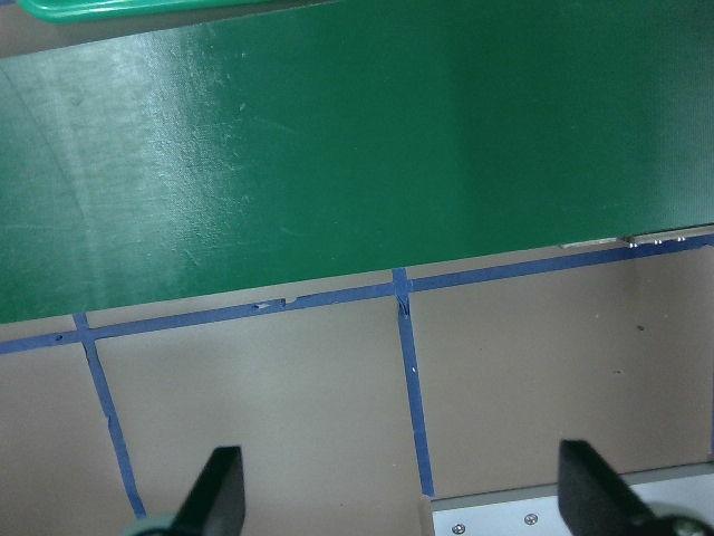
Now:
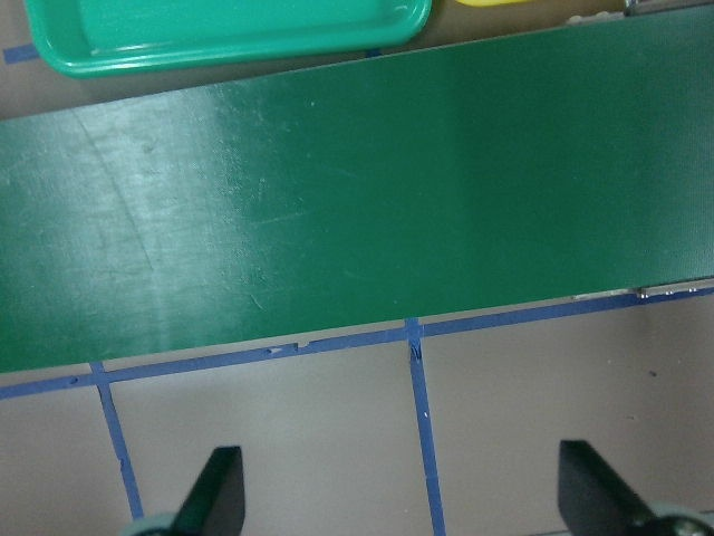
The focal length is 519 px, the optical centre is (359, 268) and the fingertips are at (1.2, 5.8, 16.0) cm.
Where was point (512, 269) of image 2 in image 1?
[501, 216]
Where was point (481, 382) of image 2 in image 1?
[469, 337]
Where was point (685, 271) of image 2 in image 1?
[683, 218]
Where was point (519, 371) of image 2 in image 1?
[507, 326]
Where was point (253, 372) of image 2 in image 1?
[240, 328]
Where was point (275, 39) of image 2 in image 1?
out of view
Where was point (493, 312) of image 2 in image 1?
[482, 266]
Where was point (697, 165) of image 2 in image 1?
[697, 110]
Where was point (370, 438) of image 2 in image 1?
[359, 393]
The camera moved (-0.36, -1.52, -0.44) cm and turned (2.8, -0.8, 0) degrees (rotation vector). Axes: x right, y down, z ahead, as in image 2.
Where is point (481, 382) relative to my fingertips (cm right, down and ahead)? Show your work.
In image 1: (469, 337)
Lens distortion: small
Corrected for the turn = (469, 337) rotated by (-2.8, 0.8, 0) degrees = (477, 363)
Shift in y = 363 - 382 = -19 px
Pixels from centre = 363 - 268 = 95 px
Depth = (focal length · move down - pixels from centre · move ahead) / shift = (519 · (-1.52) - 95 · (-0.44)) / (-19) = (-788.88 - (-41.8)) / (-19) = -747.08 / (-19) = 39.3 cm
Right of the camera = (x - centre x) · depth / focal length = (481 - 359) · 39.3 / 519 = 9.2 cm
Down from the camera = (y - centre y) · depth / focal length = (382 - 268) · 39.3 / 519 = 8.6 cm
Offset = (right, down, depth) - fingertips = (9.2, 8.6, 39.3) - (1.2, 5.8, 16.0) = (8.0, 2.8, 23.3) cm
If I closed now, would that point be between the fingertips? no
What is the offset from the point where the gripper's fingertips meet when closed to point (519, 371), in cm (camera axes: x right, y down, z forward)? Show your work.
In image 1: (507, 326)
Lens distortion: small
Corrected for the turn = (507, 326) rotated by (-2.8, 0.8, 0) degrees = (516, 352)
Shift in y = 352 - 371 = -19 px
Pixels from centre = 352 - 268 = 84 px
Depth = (focal length · move down - pixels from centre · move ahead) / shift = (519 · (-1.52) - 84 · (-0.44)) / (-19) = (-788.88 - (-36.96)) / (-19) = -751.92 / (-19) = 39.6 cm
Right of the camera = (x - centre x) · depth / focal length = (519 - 359) · 39.6 / 519 = 12.2 cm
Down from the camera = (y - centre y) · depth / focal length = (371 - 268) · 39.6 / 519 = 7.9 cm
Offset = (right, down, depth) - fingertips = (12.2, 7.9, 39.6) - (1.2, 5.8, 16.0) = (11.0, 2.1, 23.6) cm
If I closed now, would that point be between the fingertips? no
